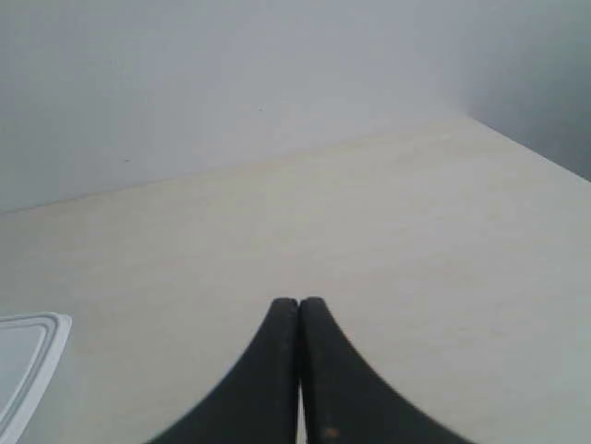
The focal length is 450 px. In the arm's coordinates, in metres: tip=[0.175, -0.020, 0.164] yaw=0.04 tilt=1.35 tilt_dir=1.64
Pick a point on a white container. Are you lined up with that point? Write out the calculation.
White container: pixel (23, 371)
Going straight down, the gripper lands: below the image
Offset right in the image ≈ -0.232 m
Offset up in the image ≈ 0.148 m
Image right, in the arm's axes = (cos(yaw), sin(yaw)) = (cos(0.04), sin(0.04)) = (0.999, 0.040)
Image up, in the arm's axes = (-sin(yaw), cos(yaw)) = (-0.040, 0.999)
Move = offset right * image right + offset up * image up = -0.232 * (0.999, 0.040) + 0.148 * (-0.040, 0.999) = (-0.238, 0.139) m
New position = tip + move = (0.175, -0.020) + (-0.238, 0.139) = (-0.063, 0.119) m
Length of the move = sqrt((-0.238)^2 + 0.139^2) = 0.276 m
Lined up (within 0.02 m)? 0.276 >= 0.02, so no
